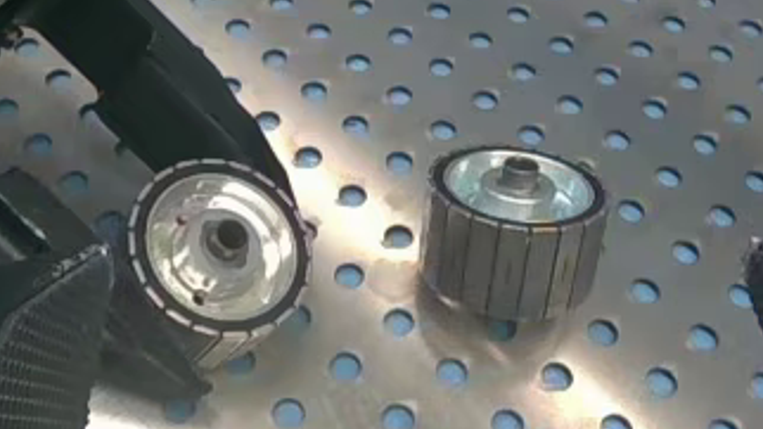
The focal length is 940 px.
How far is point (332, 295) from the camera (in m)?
0.21
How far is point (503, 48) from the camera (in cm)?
26.4
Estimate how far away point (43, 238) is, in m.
0.16
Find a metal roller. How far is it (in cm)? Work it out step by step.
Position in the image: (513, 235)
Edges: (424, 223), (600, 244)
Apparent size = √((600 − 424)² + (244 − 223)²) = 177 px
True size ≈ 3.6 cm
Depth = focal length × true size ÷ apparent size = 940 × 3.6 ÷ 177 = 19.1 cm
